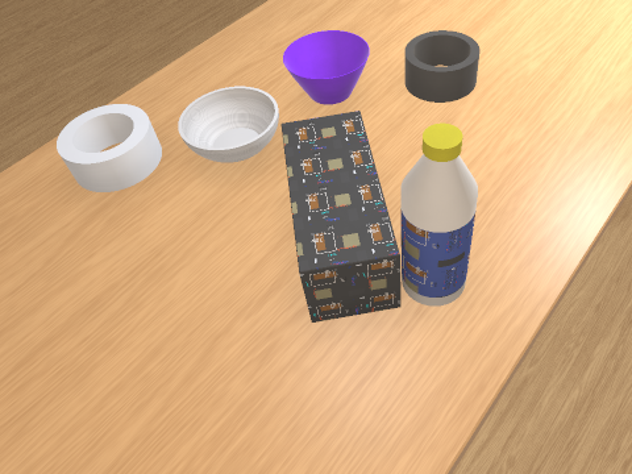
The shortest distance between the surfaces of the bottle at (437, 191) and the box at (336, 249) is 0.7 cm.
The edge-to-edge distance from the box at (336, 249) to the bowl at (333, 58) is 10.4 cm.
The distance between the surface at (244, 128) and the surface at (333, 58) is 16.9 cm.
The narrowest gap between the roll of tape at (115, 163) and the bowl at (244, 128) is 3.7 cm.
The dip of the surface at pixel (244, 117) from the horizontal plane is 44°.
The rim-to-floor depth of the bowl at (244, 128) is 4.4 cm.
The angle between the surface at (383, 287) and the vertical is 0°.
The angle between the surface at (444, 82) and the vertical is 0°.
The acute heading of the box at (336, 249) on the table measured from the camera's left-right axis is 83°.
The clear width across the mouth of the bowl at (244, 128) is 11.7 cm.
